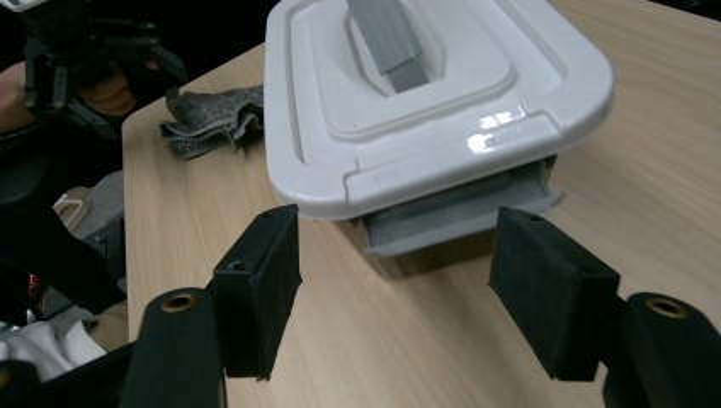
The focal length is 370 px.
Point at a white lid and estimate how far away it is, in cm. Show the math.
Position in the image: (371, 147)
Edge pixels: (266, 109), (607, 109)
Size in the image = 607 - 266 = 341 px
Real size: about 17.1 cm
Depth = focal length * real size / size in the image = 370 * 17.1 / 341 = 18.6 cm
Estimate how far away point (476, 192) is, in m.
0.174
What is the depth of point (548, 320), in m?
0.077
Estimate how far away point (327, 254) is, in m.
0.307
